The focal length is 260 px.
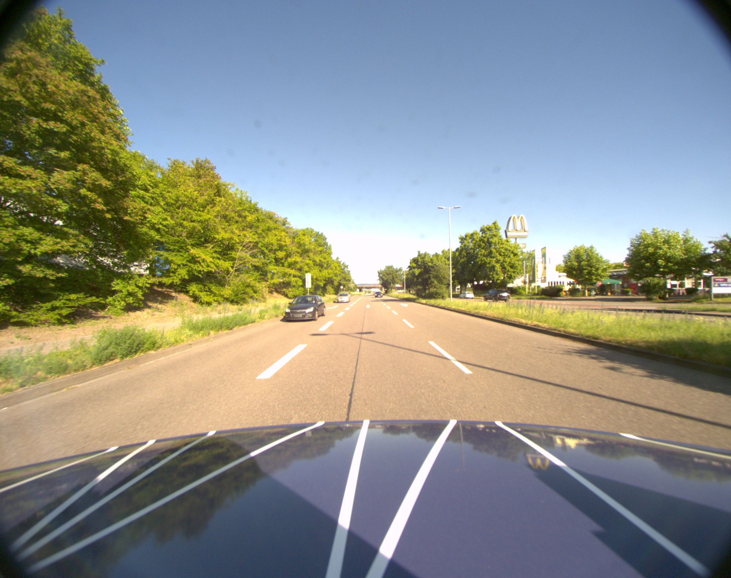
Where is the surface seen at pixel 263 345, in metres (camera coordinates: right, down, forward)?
(-3.41, 1.78, 8.45)

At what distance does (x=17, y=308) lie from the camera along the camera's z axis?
27.6 feet

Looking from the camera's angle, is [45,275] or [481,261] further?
[481,261]

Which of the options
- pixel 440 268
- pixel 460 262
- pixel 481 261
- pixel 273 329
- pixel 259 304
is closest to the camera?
pixel 273 329

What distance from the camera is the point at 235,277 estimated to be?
909 inches

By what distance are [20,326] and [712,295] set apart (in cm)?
4730

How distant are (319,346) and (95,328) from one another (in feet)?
28.4

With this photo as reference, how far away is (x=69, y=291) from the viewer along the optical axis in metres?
10.2

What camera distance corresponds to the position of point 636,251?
29.6m

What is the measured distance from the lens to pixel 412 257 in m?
39.3

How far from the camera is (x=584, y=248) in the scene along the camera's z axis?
3912 centimetres

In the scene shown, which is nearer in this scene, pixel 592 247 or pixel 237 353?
pixel 237 353

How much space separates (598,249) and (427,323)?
4174 centimetres

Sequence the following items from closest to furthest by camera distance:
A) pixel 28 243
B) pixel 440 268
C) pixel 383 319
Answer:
pixel 28 243
pixel 383 319
pixel 440 268

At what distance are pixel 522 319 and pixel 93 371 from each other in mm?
13072

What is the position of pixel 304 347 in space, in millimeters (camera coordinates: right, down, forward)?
(-1927, 1728, 7945)

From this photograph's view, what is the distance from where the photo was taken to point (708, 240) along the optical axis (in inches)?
989

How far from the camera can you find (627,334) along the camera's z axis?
6.78 m

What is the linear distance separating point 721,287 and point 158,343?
137 feet

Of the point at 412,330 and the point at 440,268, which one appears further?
the point at 440,268

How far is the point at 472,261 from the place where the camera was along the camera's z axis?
62.1 m

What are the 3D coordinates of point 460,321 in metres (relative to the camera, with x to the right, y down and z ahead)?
(4.55, 1.45, 12.51)

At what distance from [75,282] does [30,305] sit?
1752 mm
